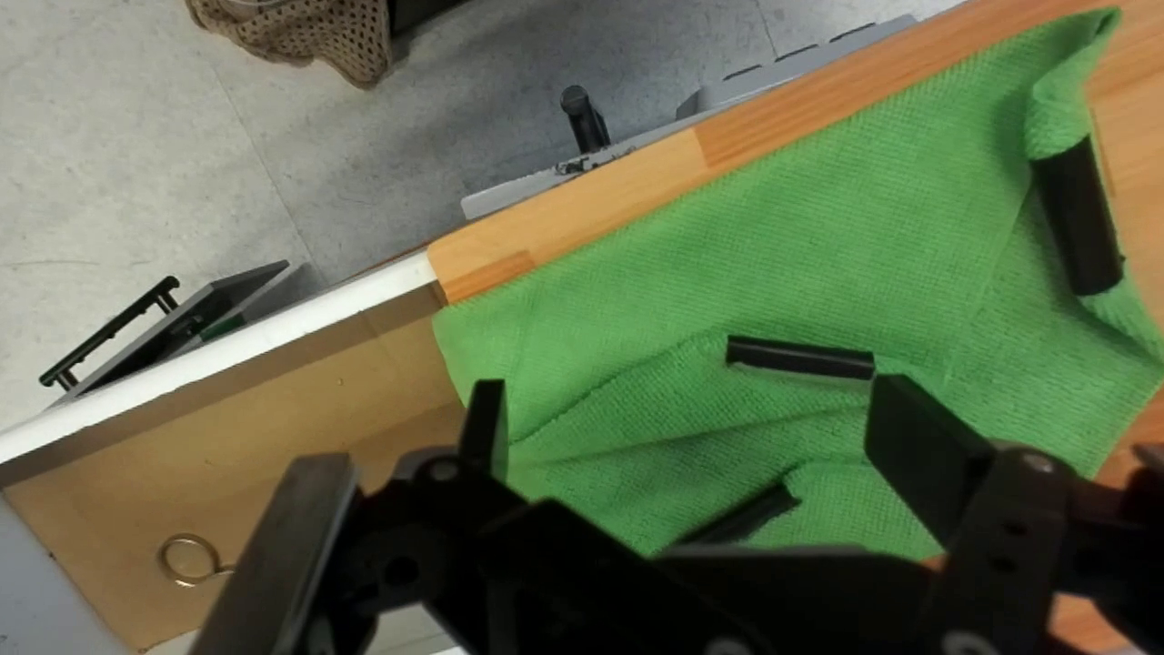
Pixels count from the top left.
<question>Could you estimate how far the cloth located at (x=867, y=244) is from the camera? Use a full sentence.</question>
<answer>The range from the camera to the cloth located at (x=867, y=244) is 21.7 cm.</answer>
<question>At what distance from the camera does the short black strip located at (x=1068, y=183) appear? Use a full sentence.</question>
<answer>From the lens, the short black strip located at (x=1068, y=183) is about 18.4 cm away.</answer>
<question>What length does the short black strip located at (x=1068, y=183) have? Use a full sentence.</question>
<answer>The real-world length of the short black strip located at (x=1068, y=183) comes to approximately 4.1 cm.</answer>
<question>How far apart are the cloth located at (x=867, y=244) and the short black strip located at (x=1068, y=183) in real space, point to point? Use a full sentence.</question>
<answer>The distance of the cloth located at (x=867, y=244) from the short black strip located at (x=1068, y=183) is about 5.4 cm.</answer>
